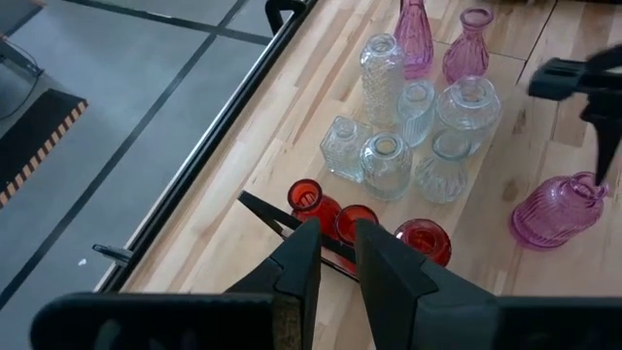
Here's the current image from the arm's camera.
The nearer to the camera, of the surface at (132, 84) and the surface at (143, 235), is the surface at (143, 235).
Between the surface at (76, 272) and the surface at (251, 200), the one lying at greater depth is the surface at (76, 272).
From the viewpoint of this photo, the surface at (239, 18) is 220.2 cm away.
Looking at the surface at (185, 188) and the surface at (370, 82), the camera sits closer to the surface at (370, 82).
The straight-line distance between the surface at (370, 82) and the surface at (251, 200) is 21.4 cm.
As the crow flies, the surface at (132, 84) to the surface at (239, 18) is 86.3 cm.
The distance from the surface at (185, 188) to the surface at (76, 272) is 145.6 cm.
